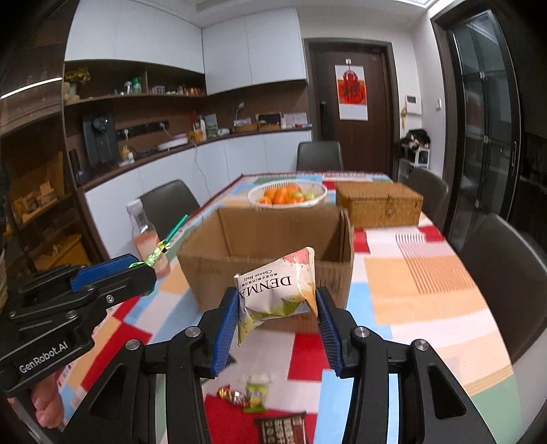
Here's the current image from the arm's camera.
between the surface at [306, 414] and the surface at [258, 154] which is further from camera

The surface at [258, 154].

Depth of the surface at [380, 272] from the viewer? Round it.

16in.

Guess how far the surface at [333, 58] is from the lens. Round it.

66in.

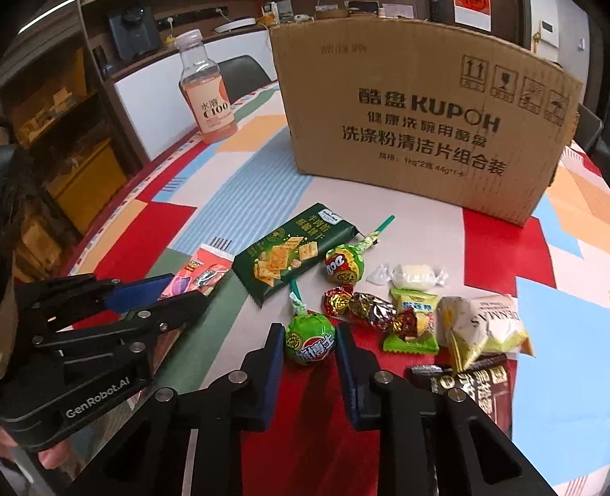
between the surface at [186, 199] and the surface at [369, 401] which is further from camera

The surface at [186, 199].

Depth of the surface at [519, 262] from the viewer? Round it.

6in.

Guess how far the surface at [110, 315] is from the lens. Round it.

7in.

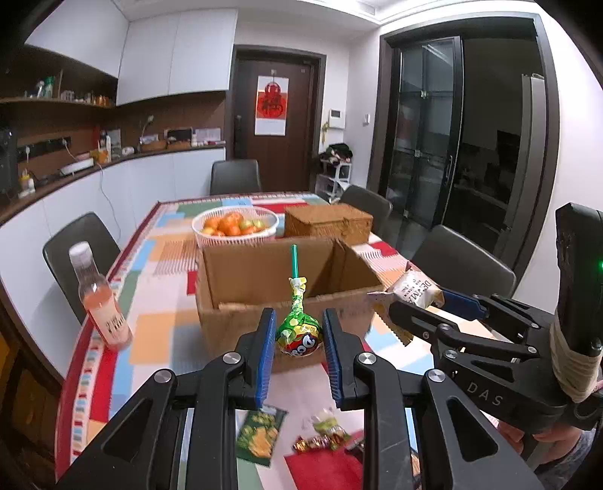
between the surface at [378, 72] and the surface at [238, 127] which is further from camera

The surface at [238, 127].

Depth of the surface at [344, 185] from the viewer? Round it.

87in.

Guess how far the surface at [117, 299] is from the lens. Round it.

16in.

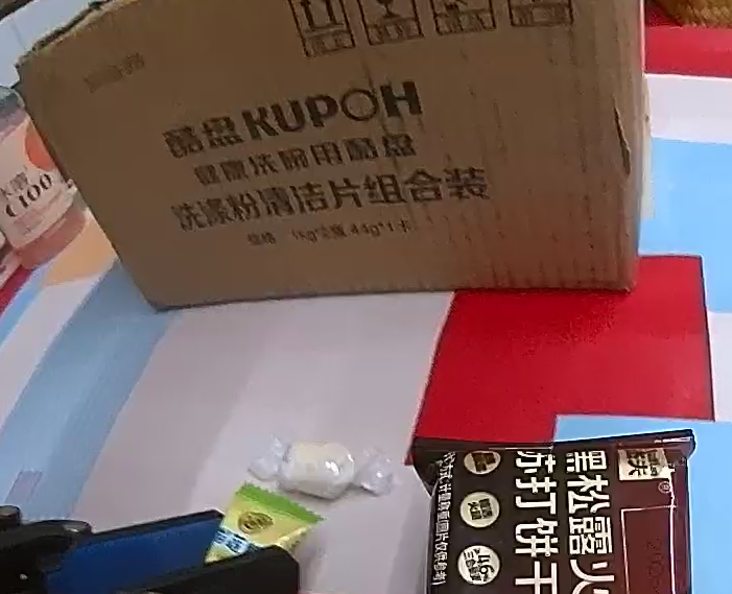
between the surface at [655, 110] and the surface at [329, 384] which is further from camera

The surface at [655, 110].

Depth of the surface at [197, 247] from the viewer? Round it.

11in.

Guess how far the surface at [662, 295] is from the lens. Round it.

9in.

